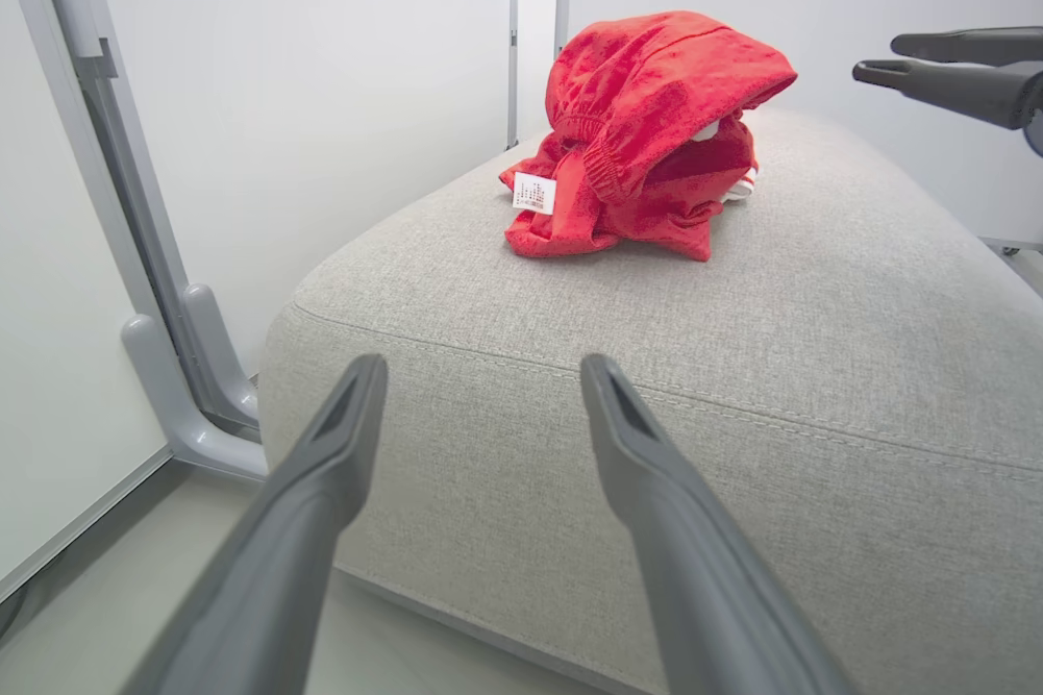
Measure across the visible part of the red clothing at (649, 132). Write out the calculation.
Physical size ≈ 15.1 cm
Endpoints: (593, 251), (705, 16)
Size in pixels = √((705 − 593)² + (251 − 16)²) = 260 px
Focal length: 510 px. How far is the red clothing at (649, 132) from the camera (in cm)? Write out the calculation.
Depth = focal length × physical size / size in pixels = 510 × 15.1 / 260 = 29.6 cm
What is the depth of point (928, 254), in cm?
33.0
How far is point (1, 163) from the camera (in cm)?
39.5
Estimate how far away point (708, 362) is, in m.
0.264
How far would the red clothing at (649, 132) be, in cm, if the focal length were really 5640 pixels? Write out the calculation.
Depth = focal length × physical size / size in pixels = 5640 × 15.1 / 260 = 327.6 cm
